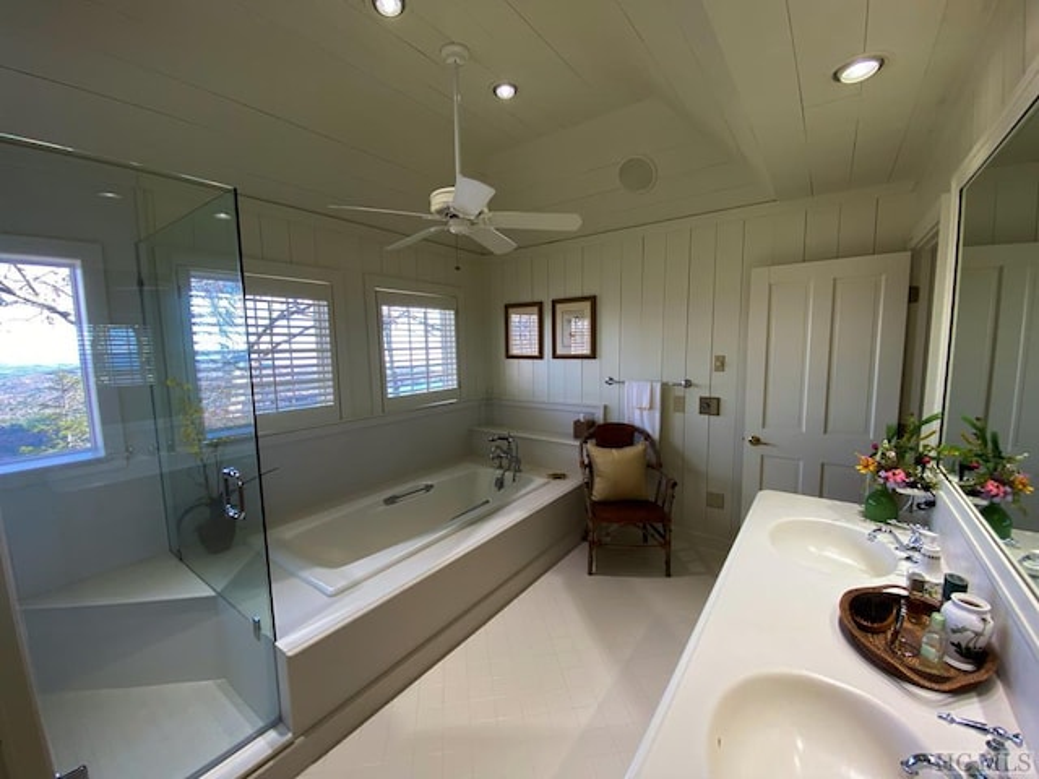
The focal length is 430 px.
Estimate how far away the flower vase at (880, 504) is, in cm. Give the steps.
Edges: (880, 485), (880, 522)
Actual span ≈ 14.4 cm
Apparent span = 522 - 485 = 37 px
Distance = focal length · actual span / apparent span = 430 · 14.4 / 37 = 167.4 cm
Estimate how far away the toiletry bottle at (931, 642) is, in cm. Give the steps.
Edges: (937, 611), (929, 670)
Actual span ≈ 13.2 cm
Apparent span = √((937 - 929)² + (670 - 611)²) = 60 px
Distance = focal length · actual span / apparent span = 430 · 13.2 / 60 = 94.6 cm
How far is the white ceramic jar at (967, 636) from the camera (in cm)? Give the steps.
Edges: (965, 592), (970, 671)
Actual span ≈ 17.0 cm
Apparent span = √((970 - 965)² + (671 - 592)²) = 79 px
Distance = focal length · actual span / apparent span = 430 · 17.0 / 79 = 92.5 cm
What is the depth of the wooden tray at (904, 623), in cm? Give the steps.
Edges: (847, 591), (976, 688)
Actual span ≈ 37.0 cm
Apparent span = √((976 - 847)² + (688 - 591)²) = 161 px
Distance = focal length · actual span / apparent span = 430 · 37.0 / 161 = 98.8 cm
